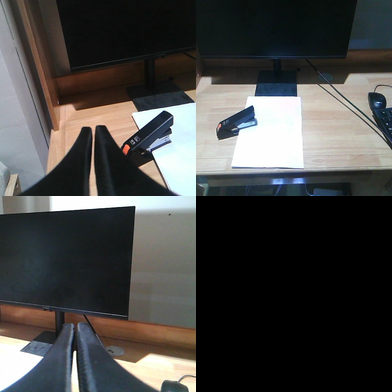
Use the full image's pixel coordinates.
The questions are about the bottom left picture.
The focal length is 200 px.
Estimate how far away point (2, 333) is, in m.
0.847
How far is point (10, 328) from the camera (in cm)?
89.9
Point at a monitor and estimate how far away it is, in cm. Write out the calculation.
Location: (58, 261)
Edge pixels: (51, 310), (57, 211)
Span in the image = √((57 - 51)² + (310 - 211)²) = 99 px
Actual span ≈ 31.1 cm
Depth = focal length × actual span / span in the image = 200 × 31.1 / 99 = 62.8 cm
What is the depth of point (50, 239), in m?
0.631
